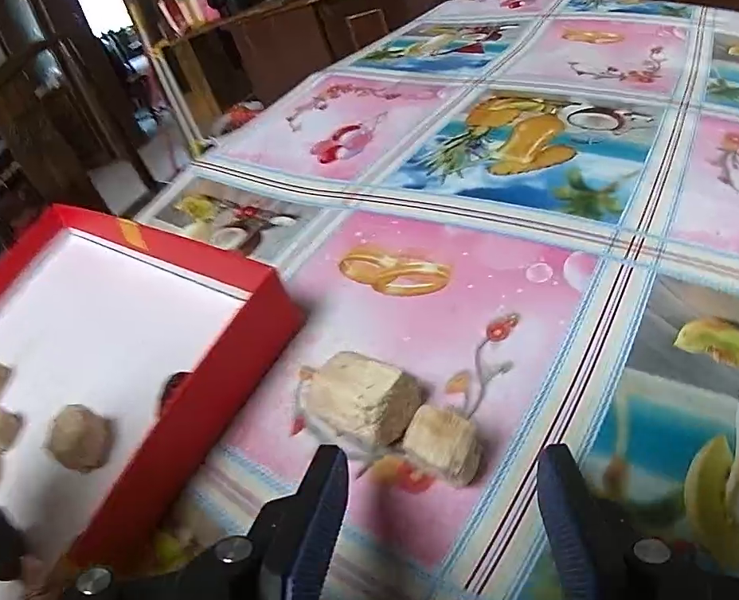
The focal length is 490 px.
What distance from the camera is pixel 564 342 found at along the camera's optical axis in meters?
0.151

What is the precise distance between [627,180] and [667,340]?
9.6 centimetres

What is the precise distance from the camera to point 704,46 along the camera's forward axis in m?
0.278

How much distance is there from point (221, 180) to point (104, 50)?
3.611 m

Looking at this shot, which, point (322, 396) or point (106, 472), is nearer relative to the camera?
point (322, 396)

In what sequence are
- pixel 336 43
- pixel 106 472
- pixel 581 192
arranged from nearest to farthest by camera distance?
pixel 106 472, pixel 581 192, pixel 336 43

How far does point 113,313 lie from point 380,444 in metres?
0.173

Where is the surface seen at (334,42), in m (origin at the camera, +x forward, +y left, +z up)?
(1.287, 0.122, 0.746)

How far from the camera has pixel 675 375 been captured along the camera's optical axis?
0.420 ft

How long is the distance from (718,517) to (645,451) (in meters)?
0.029

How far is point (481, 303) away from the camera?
6.88 inches

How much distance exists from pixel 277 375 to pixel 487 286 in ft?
0.281

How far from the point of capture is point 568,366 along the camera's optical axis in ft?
0.475

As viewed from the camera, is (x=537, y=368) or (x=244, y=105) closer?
(x=537, y=368)

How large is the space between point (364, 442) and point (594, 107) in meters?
0.235

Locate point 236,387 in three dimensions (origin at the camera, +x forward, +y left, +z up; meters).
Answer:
(0.169, 0.048, -0.030)

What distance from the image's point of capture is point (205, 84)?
186.0cm

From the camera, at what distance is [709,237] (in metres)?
0.161

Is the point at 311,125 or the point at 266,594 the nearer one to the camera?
the point at 266,594

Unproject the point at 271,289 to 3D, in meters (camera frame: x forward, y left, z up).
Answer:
(0.176, 0.035, 0.004)

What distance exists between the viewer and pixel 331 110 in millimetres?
341

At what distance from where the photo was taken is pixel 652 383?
13.0 cm

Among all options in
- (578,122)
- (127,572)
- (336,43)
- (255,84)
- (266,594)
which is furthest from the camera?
(255,84)
